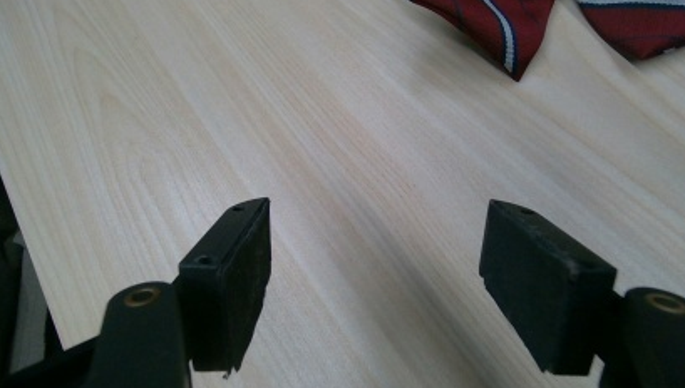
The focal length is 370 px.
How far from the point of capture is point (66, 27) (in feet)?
0.713

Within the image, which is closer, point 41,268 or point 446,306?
point 446,306

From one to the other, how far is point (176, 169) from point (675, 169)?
207 mm

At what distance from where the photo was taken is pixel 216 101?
0.181 m

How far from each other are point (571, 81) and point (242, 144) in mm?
146

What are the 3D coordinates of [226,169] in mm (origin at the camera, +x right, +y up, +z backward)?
(-54, 11, -169)

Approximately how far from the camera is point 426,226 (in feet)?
0.476

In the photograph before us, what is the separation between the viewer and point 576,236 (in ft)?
0.439

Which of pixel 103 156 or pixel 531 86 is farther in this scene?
pixel 103 156

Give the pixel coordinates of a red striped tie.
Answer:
(498, 20)

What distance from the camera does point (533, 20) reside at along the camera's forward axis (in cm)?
15.3

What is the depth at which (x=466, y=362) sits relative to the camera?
5.08 inches

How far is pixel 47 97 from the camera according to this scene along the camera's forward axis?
204 mm

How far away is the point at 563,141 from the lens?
144mm

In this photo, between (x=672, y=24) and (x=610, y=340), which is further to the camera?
(x=672, y=24)

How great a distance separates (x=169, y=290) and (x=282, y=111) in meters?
0.120

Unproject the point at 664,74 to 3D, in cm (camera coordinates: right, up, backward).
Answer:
(12.8, 4.8, -14.4)

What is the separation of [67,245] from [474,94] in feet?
0.662
